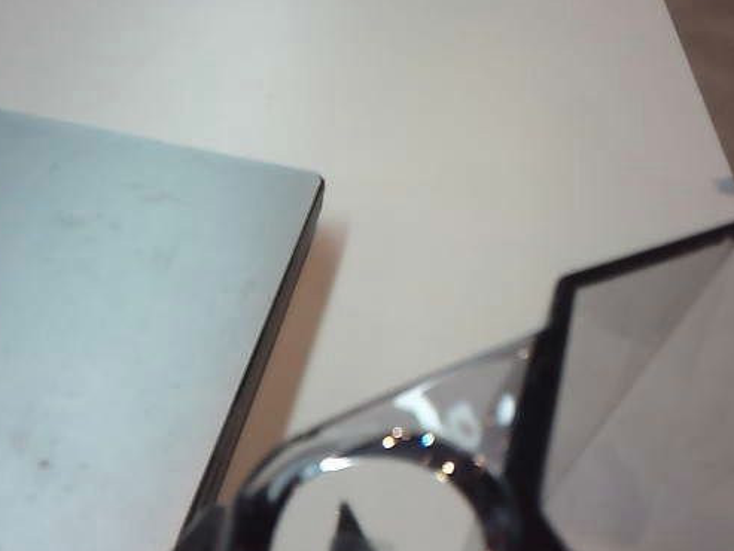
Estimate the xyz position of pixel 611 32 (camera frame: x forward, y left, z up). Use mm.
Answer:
(378, -136, 135)

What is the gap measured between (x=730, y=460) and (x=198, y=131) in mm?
217

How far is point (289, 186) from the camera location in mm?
224

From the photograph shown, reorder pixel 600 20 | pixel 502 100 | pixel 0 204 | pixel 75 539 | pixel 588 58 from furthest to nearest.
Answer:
pixel 600 20, pixel 588 58, pixel 502 100, pixel 0 204, pixel 75 539

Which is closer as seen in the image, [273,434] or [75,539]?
[75,539]

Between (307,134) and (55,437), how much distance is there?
6.54 inches

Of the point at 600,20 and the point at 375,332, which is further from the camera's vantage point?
the point at 600,20

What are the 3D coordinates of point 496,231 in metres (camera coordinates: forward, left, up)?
(0.249, -0.047, 0.016)

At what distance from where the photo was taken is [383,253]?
23.4cm

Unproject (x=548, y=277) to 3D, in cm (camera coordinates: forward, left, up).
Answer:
(23.4, -6.2, -0.1)

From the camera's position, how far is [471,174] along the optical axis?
271mm

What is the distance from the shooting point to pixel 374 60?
331 mm

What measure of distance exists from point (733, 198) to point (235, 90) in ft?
0.699

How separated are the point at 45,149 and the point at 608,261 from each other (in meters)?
0.198

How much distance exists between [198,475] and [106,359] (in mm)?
40

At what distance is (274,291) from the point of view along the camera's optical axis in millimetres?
190

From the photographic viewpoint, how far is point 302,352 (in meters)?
0.201

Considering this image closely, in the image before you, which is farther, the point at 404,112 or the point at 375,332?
the point at 404,112

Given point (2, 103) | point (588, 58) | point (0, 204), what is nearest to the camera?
point (0, 204)

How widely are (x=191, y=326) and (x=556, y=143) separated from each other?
18.6 cm

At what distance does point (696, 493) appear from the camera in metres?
0.181

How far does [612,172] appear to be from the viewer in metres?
0.282

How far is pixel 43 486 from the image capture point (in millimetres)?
144
